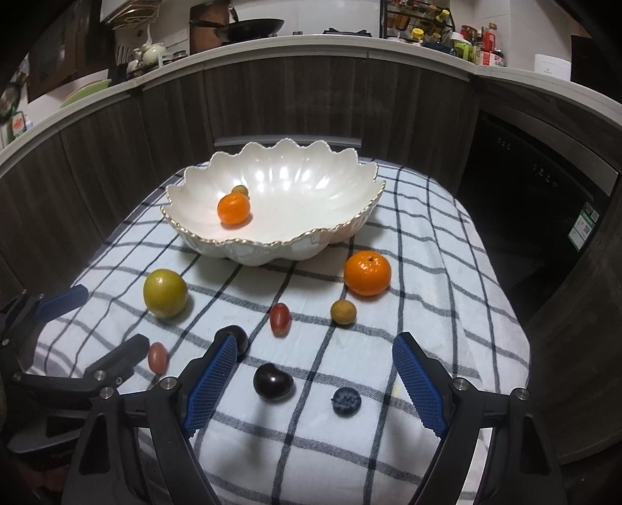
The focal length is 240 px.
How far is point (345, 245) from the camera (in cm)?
28.4
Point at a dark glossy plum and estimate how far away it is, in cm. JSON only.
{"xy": [273, 383], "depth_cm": 15.1}
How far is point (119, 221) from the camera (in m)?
0.772
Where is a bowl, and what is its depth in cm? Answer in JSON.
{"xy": [311, 197], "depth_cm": 35.2}
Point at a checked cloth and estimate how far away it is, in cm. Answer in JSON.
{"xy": [290, 451], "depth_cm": 13.0}
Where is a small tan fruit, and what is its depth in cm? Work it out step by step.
Pixel: (342, 311)
Endpoints: (330, 312), (356, 312)
Size in the image = 356 - 330 = 26 px
Physical size ≈ 2.2 cm
Distance from the camera = focal length × physical size / size in the image = 240 × 2.2 / 26 = 20.3 cm
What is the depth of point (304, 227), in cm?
29.8
